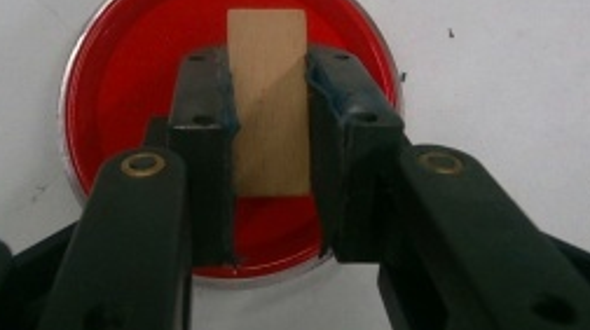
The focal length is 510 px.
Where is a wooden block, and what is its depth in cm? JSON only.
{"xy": [268, 33], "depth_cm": 10.1}
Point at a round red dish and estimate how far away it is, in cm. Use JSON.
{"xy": [158, 22], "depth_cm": 12.0}
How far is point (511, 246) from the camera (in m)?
0.061
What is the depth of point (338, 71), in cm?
9.5
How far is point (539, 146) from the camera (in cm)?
13.0
